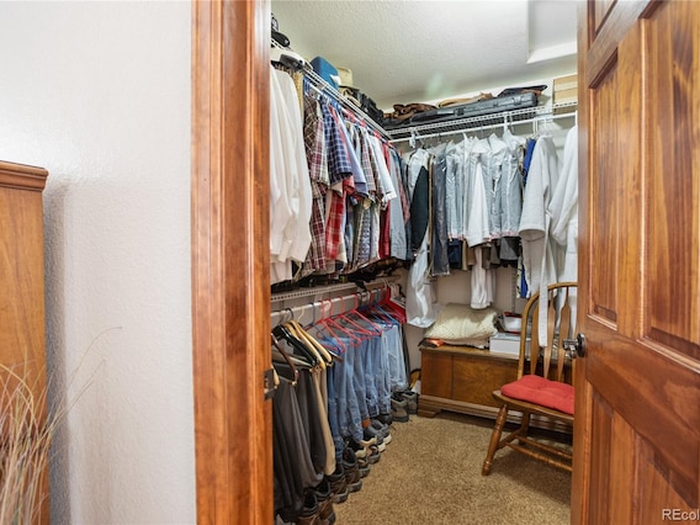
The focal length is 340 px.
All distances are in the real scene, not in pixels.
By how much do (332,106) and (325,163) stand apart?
0.38 m

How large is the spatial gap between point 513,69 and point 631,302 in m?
2.33

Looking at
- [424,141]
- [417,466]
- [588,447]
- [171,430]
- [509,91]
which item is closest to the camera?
[171,430]

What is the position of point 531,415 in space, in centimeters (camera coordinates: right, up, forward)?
(115, -97, 217)

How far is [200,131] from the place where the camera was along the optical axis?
56 centimetres

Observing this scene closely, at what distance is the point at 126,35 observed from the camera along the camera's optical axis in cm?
65

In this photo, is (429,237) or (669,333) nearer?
(669,333)

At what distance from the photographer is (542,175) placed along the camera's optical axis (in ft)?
6.78

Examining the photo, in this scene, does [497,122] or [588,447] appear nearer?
[588,447]

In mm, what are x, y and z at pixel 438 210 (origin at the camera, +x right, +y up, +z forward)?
(607, 361, 2362)

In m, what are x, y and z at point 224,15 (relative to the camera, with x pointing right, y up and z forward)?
(-0.20, 0.40, 0.56)

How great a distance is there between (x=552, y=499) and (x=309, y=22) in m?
2.68

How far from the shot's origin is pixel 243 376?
23.3 inches

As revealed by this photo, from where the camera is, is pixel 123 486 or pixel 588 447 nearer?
pixel 123 486

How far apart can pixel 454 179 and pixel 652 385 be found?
6.48ft

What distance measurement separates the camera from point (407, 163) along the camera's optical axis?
2519 mm

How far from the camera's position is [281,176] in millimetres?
1101

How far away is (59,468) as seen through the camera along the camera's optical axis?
74cm

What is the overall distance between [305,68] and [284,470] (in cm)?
153

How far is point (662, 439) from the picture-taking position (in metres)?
0.51

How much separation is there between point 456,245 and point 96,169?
2120 millimetres

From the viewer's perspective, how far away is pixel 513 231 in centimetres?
212

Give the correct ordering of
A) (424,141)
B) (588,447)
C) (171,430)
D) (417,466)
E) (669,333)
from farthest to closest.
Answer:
(424,141), (417,466), (588,447), (171,430), (669,333)
